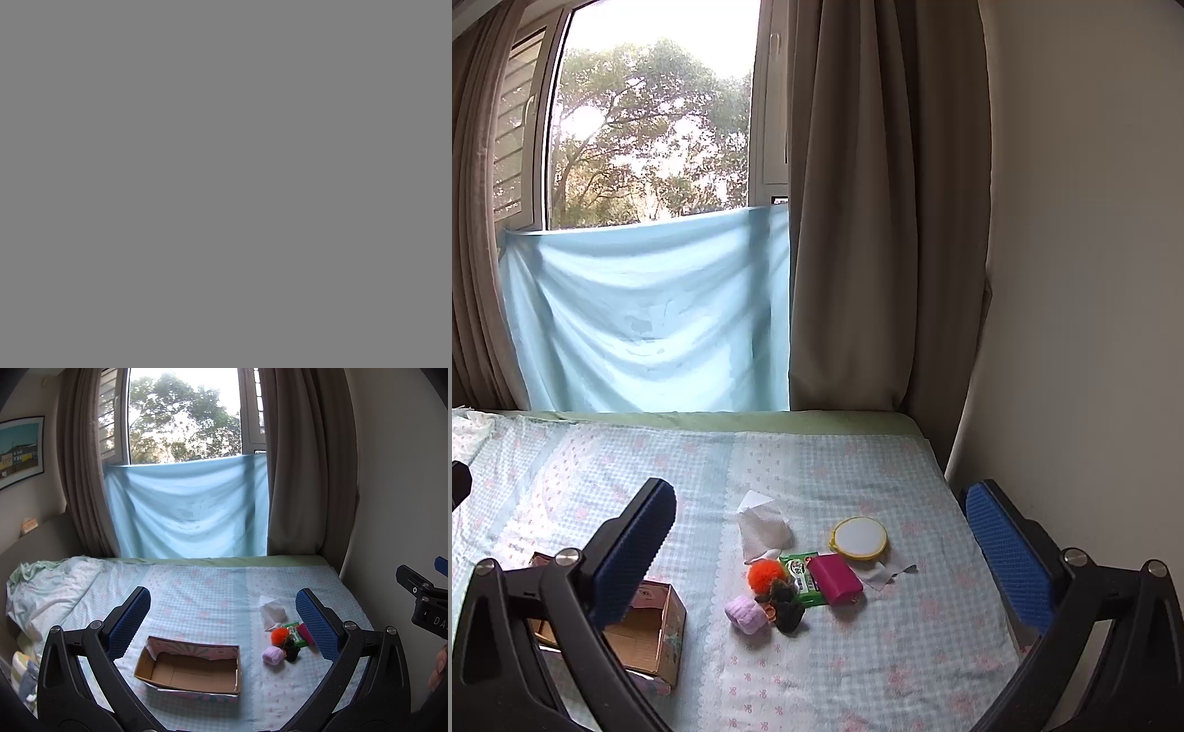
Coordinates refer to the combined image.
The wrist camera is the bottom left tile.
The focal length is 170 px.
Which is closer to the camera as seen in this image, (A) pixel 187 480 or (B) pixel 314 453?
(B) pixel 314 453

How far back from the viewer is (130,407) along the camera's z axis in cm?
90.4

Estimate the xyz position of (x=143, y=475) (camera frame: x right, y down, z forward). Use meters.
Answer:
(-0.591, -0.477, 1.108)

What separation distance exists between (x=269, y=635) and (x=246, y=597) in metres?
0.23

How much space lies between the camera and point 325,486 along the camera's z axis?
33.62 inches

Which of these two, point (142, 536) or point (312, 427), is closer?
point (312, 427)

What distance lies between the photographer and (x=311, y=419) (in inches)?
26.23

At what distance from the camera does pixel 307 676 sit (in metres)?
0.39

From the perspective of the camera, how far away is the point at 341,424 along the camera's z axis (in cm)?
66.7

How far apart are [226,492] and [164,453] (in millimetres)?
531

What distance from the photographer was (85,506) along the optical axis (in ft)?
3.23

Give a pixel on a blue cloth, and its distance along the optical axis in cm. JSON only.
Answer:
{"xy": [184, 514], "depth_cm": 122.3}

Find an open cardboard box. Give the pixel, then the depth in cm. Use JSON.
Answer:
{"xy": [190, 669], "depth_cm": 46.8}

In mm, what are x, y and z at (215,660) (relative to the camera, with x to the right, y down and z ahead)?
(-30, 423, 499)

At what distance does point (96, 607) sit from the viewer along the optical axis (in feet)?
2.30

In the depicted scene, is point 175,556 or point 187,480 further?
point 175,556

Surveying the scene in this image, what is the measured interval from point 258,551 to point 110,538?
1.16 metres

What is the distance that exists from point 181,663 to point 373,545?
3.544ft

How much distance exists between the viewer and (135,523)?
4.197ft

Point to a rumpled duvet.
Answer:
(47, 591)
